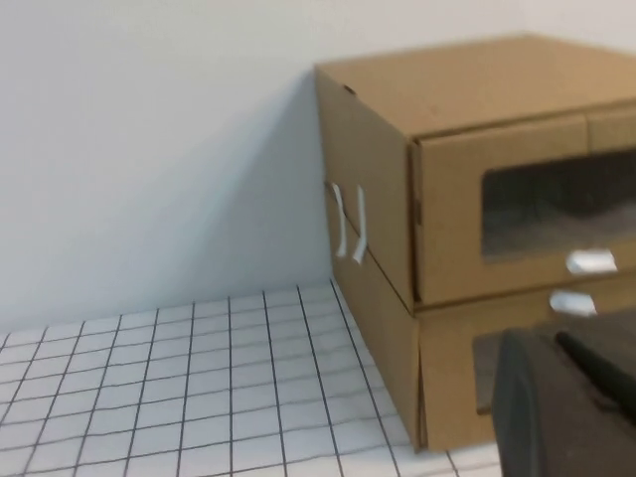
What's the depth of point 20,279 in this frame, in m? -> 0.766 metres
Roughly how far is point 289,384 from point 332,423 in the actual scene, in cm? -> 7.8 centimetres
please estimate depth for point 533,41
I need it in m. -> 0.687 metres
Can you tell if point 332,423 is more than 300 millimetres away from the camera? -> yes
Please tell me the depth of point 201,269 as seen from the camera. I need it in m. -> 0.799 metres
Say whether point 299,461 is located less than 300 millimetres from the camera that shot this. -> no
